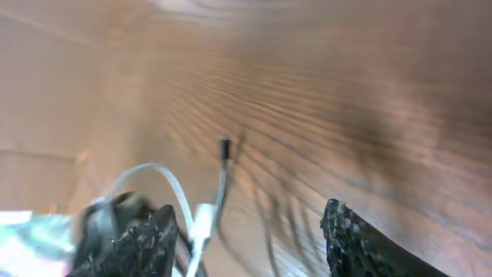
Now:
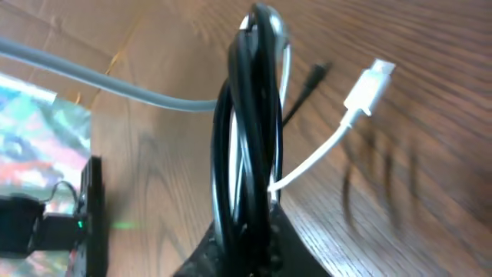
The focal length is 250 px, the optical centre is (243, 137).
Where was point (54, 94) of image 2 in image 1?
[30, 211]
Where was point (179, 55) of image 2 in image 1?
[130, 141]
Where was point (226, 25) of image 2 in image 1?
[158, 107]
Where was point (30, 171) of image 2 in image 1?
out of view
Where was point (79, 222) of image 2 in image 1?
out of view
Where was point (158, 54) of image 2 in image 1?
[114, 144]
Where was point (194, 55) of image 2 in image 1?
[141, 138]
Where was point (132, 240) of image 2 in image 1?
out of view
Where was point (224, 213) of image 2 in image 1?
moved
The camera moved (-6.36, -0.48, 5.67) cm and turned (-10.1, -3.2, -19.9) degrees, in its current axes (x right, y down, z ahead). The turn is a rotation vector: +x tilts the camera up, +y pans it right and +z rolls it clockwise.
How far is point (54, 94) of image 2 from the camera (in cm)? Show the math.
Same point in image 1: (30, 211)
Lens distortion: small
Corrected for the turn = (30, 211) rotated by (10.1, 3.2, 19.9) degrees = (51, 94)
Disparity in x = 51 - 54 = -3 px, too small to triangulate
Depth ≈ 82.8 cm
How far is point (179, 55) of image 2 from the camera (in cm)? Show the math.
Same point in image 1: (130, 141)
Lens distortion: small
Corrected for the turn = (130, 141) rotated by (10.1, 3.2, 19.9) degrees = (156, 61)
Disparity in x = 156 - 179 = -23 px
Pixels from centre = 156 - 243 = -87 px
Depth = (focal length * move right - pixels from centre * move ahead) / disparity = (250 * (-6.36) - (-87) * 5.67) / (-23) = (-1590 - (-493.29)) / (-23) = -1096.71 / (-23) = 47.7 cm
